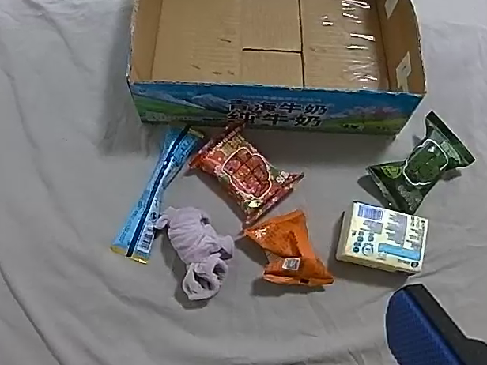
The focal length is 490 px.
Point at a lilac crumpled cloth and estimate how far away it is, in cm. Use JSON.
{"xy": [199, 253], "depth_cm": 50.4}
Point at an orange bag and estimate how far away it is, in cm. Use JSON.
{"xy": [288, 249], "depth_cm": 49.2}
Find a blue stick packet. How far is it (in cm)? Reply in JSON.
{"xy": [156, 191], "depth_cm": 54.7}
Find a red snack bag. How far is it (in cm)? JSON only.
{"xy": [245, 163], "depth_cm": 54.6}
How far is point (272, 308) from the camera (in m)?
0.488
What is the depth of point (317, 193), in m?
0.544
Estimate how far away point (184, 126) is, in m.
0.578
